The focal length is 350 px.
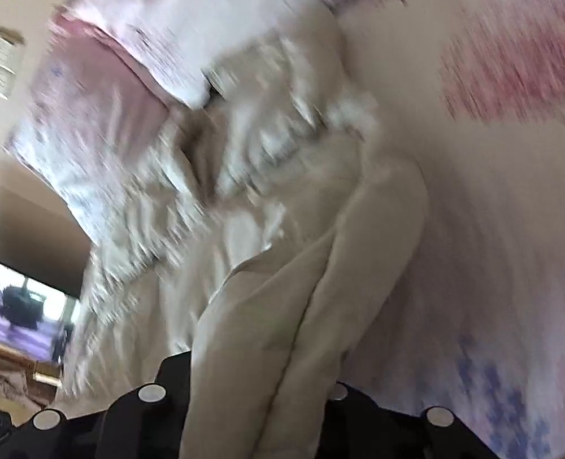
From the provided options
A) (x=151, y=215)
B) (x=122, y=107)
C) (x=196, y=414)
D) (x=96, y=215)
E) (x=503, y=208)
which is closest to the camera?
(x=196, y=414)

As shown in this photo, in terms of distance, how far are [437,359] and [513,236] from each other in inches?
2.86

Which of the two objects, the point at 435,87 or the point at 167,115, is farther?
the point at 167,115

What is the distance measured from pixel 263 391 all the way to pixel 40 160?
0.800 metres

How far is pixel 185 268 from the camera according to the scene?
0.292 meters

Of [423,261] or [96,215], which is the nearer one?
[423,261]

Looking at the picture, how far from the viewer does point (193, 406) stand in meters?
0.067

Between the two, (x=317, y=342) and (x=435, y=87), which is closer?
(x=317, y=342)

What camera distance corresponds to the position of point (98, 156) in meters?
0.600

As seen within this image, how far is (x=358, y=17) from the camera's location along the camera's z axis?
0.372 m

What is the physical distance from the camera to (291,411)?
0.068 meters

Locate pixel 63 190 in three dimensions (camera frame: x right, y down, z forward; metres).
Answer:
(-0.491, -0.093, 0.677)

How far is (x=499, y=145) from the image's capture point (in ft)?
0.578

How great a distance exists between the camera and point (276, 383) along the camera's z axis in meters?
0.073

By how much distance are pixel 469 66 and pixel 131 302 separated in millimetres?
390

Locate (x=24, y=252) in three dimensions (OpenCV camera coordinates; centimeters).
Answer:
(-93.7, 7.8, 102.6)

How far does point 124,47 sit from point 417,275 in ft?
1.846

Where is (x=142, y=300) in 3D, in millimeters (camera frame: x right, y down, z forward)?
(-142, 72, 330)

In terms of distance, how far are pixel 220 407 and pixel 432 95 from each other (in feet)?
0.850

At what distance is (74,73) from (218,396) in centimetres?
66.6

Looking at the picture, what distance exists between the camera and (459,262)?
168 millimetres

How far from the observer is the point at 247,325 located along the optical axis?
3.07 inches

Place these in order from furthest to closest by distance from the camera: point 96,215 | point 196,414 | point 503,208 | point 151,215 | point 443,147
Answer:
1. point 96,215
2. point 151,215
3. point 443,147
4. point 503,208
5. point 196,414
